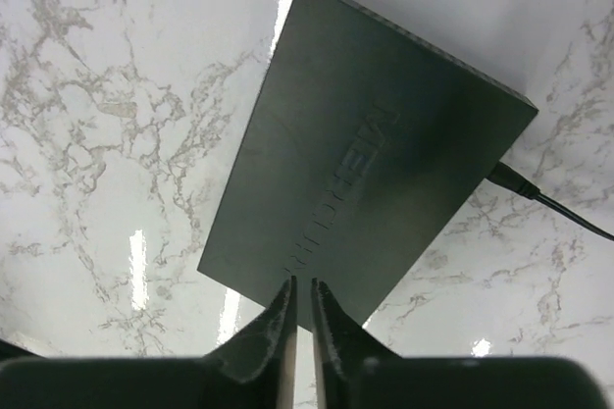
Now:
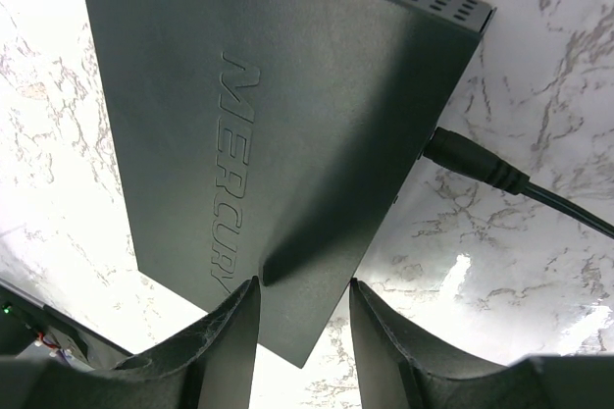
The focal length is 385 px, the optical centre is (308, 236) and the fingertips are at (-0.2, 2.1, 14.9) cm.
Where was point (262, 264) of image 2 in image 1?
[336, 257]
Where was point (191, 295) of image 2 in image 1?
[249, 292]
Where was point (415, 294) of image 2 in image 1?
[437, 280]
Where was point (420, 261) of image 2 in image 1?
[447, 253]
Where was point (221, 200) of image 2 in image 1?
[324, 201]
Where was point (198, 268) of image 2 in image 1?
[272, 262]
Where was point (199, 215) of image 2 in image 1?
[297, 213]
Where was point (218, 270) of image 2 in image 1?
[293, 262]
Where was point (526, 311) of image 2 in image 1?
[514, 286]
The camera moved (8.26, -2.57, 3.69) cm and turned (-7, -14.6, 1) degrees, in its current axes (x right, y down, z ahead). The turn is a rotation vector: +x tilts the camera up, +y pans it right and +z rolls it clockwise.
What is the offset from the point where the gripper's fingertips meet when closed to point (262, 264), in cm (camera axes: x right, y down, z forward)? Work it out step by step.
Same point in image 1: (336, 257)
Lens distortion: small
Corrected for the turn = (336, 257) rotated by (7, 14.6, -1) degrees = (439, 208)
Parallax in x = 439 − 262 = 177 px
Pixels from centre = 439 − 308 = 131 px
Depth = (focal length × move right − pixels from centre × move ahead) / parallax = (385 × 8.26 − 131 × 3.69) / 177 = (3180.1 − 483.39) / 177 = 2696.71 / 177 = 15.2 cm
Right of the camera = (x − centre x) × depth / focal length = (262 − 308) × 15.2 / 385 = -1.8 cm
Down from the camera = (y − centre y) × depth / focal length = (264 − 236) × 15.2 / 385 = 1.1 cm
From the fingertips = (right, down, depth) − fingertips = (-1.8, 1.1, 15.2) − (-0.2, 2.1, 14.9) = (-1.6, -1.0, 0.3) cm
If I closed now, would that point be between the fingertips? maybe
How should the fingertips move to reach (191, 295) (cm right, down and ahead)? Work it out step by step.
Same point in image 1: (249, 292)
Lens distortion: small
Corrected for the turn = (249, 292) rotated by (7, 14.6, -1) degrees = (348, 244)
Parallax in x = 348 − 191 = 157 px
Pixels from centre = 348 − 308 = 40 px
Depth = (focal length × move right − pixels from centre × move ahead) / parallax = (385 × 8.26 − 40 × 3.69) / 157 = (3180.1 − 147.6) / 157 = 3032.5 / 157 = 19.3 cm
Right of the camera = (x − centre x) × depth / focal length = (191 − 308) × 19.3 / 385 = -5.9 cm
Down from the camera = (y − centre y) × depth / focal length = (295 − 236) × 19.3 / 385 = 3.0 cm
From the fingertips = (right, down, depth) − fingertips = (-5.9, 3.0, 19.3) − (-0.2, 2.1, 14.9) = (-5.7, 0.9, 4.4) cm
If I closed now, would that point be between the fingertips? no
